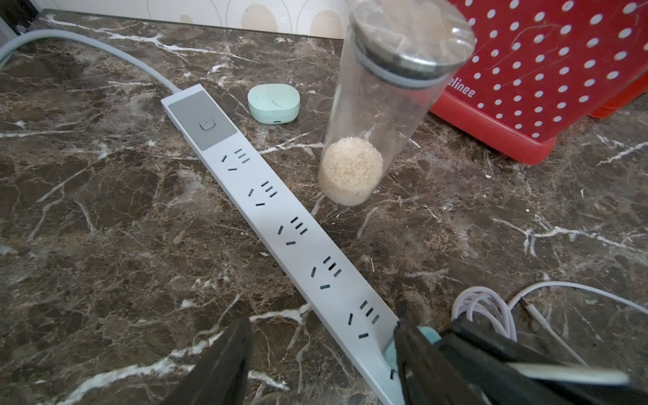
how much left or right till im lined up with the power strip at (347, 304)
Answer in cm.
Close to 2.0 cm to the right.
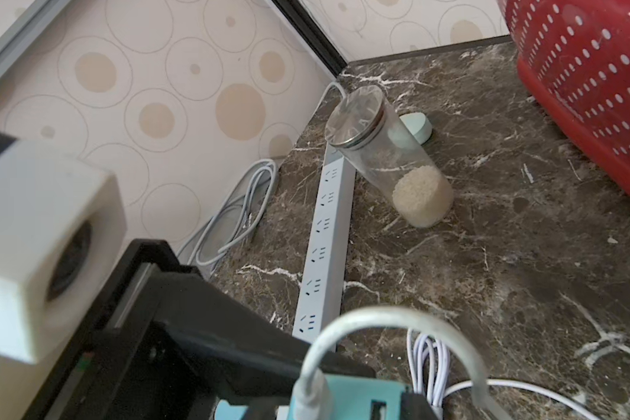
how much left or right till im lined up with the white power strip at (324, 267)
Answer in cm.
Close to 1.8 cm to the left.
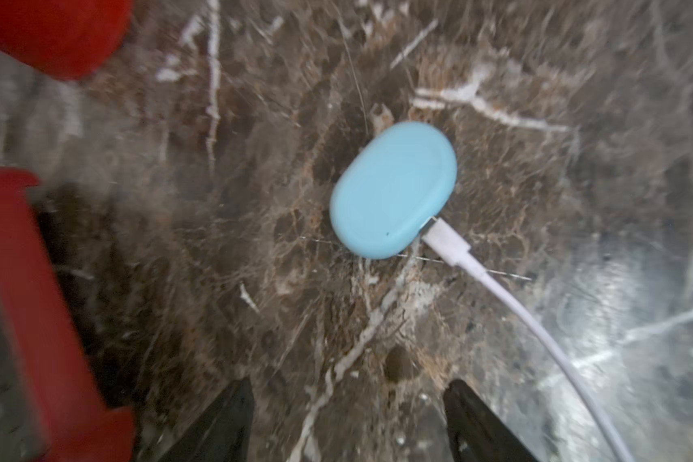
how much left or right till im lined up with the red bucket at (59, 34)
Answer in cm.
Close to 16.4 cm to the left.
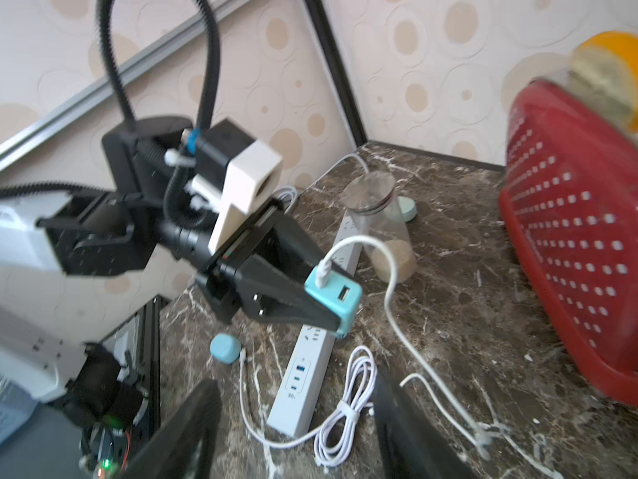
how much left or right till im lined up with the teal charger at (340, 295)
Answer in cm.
Close to 3.2 cm to the right.
